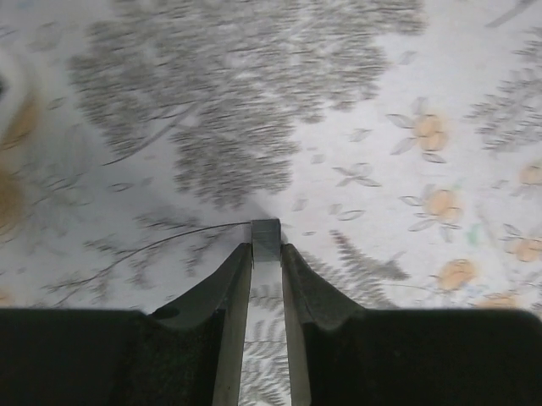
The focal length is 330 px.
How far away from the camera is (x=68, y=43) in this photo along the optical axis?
0.112 m

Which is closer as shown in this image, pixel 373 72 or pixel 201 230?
pixel 373 72

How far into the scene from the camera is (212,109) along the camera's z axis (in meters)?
0.125

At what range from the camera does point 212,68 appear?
119 mm

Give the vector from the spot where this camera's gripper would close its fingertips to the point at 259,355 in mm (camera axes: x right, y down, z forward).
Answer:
(-3, 62, 28)

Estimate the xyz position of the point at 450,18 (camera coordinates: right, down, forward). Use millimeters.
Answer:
(65, -69, 119)

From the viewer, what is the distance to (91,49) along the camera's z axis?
0.114m

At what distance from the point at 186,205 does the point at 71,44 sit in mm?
70

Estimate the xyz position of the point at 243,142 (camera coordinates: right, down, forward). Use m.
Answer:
(-0.012, -0.026, 0.131)

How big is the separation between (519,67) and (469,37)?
0.025m

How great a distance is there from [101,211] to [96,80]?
0.170 feet

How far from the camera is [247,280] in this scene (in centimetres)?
13.2

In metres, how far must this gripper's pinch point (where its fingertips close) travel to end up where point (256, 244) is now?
0.004

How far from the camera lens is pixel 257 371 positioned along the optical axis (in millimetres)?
182

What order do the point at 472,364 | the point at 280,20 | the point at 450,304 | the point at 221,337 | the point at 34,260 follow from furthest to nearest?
the point at 450,304, the point at 34,260, the point at 280,20, the point at 221,337, the point at 472,364

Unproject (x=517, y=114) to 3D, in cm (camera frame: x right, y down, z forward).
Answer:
(10.2, -3.9, 13.5)

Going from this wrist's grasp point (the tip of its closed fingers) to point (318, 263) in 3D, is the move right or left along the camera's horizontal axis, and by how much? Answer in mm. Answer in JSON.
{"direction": "right", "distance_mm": 26}

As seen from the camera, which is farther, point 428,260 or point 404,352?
point 428,260

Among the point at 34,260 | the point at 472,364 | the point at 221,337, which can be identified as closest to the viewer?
the point at 472,364

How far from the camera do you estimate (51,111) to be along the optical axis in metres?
0.120

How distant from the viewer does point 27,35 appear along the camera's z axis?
11.0 centimetres

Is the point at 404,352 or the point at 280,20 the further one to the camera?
the point at 280,20

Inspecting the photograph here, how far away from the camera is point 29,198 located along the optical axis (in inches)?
5.22

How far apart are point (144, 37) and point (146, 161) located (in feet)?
0.146

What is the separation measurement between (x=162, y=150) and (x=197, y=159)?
0.046 ft

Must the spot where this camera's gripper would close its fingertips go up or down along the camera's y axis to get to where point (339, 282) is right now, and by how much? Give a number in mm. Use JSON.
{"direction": "down", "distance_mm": 19}

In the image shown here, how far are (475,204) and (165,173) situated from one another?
0.138 m
